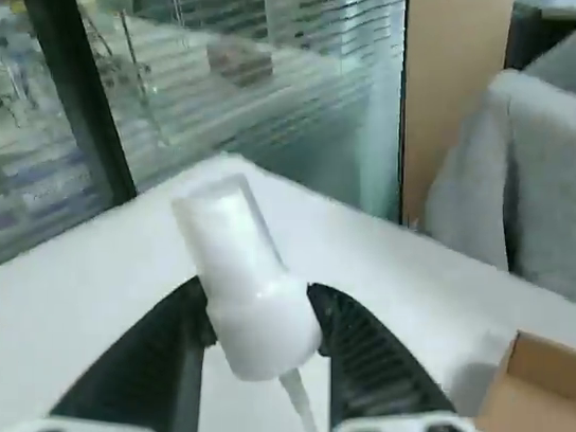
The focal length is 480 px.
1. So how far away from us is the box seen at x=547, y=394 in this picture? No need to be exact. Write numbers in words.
Fourteen inches.
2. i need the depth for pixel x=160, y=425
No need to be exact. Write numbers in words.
Three inches.
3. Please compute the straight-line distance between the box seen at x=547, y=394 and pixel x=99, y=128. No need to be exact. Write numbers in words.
Twenty-two inches.
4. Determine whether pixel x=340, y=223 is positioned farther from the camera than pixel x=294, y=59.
Nope.
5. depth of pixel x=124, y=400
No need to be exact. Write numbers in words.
Three inches.
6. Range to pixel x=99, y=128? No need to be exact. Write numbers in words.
Twenty-four inches.
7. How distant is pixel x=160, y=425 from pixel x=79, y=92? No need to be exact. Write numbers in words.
Twenty-three inches.
